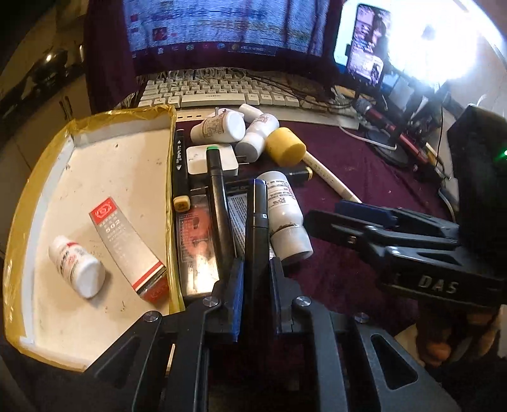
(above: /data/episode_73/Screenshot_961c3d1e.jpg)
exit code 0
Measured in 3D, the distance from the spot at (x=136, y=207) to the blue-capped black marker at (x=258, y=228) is 0.124 m.
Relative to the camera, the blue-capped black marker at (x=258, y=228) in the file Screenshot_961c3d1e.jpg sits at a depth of 0.123 m.
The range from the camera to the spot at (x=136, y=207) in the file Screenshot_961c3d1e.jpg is 0.163 m.
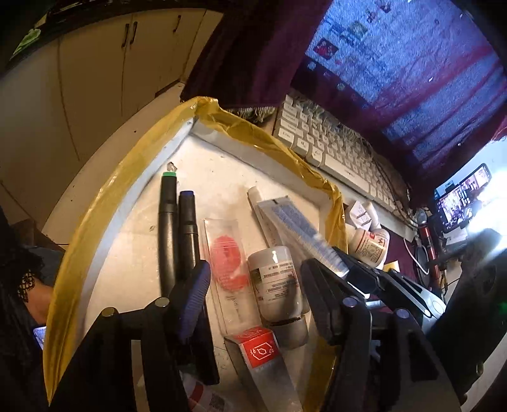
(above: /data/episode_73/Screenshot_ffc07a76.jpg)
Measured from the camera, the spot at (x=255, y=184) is 0.194 m away.
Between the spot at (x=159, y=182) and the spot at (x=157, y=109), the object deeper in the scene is the spot at (x=157, y=109).
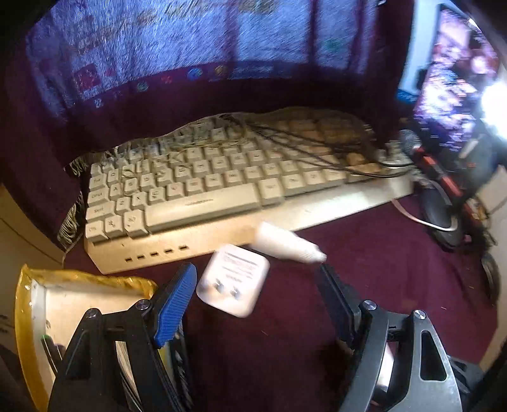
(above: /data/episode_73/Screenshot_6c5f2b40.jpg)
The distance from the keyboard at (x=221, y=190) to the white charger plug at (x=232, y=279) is 0.080 m.
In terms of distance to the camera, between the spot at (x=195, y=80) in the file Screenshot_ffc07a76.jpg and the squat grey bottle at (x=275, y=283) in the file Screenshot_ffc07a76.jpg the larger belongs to the spot at (x=195, y=80) in the file Screenshot_ffc07a76.jpg.
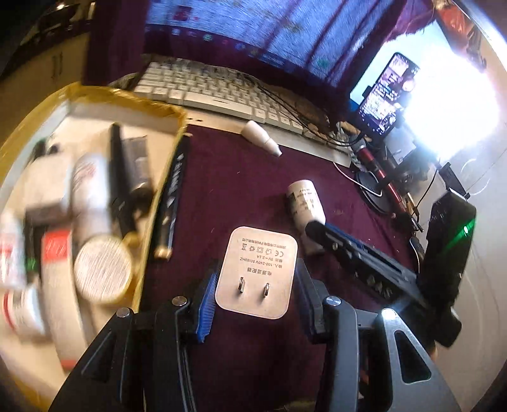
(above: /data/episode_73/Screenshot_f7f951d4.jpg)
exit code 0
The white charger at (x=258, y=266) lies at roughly 0.099 m from the camera.
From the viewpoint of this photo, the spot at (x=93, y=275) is 0.078 m away.
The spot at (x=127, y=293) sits 0.087 m from the camera.
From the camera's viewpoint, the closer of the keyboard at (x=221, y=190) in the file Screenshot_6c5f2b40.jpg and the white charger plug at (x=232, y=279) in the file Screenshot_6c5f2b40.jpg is the white charger plug.
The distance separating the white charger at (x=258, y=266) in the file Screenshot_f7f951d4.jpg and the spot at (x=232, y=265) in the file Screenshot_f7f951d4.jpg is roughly 0.013 m.
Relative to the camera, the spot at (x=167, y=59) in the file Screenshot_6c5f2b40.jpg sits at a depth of 0.128 m.
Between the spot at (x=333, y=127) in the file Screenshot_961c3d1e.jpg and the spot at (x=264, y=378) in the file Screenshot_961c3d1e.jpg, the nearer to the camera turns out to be the spot at (x=264, y=378) in the file Screenshot_961c3d1e.jpg.
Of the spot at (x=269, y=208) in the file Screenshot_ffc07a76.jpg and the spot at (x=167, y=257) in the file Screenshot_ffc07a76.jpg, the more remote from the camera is the spot at (x=269, y=208) in the file Screenshot_ffc07a76.jpg.
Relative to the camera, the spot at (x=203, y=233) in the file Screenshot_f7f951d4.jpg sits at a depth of 0.165 m.
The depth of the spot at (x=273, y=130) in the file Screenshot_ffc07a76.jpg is 0.223 m.
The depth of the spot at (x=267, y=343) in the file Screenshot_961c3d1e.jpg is 0.094 m.
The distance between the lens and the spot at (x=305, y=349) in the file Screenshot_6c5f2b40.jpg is 0.125 m.
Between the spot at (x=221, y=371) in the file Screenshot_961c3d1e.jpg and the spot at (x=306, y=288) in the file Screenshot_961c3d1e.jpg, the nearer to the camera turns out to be the spot at (x=221, y=371) in the file Screenshot_961c3d1e.jpg.
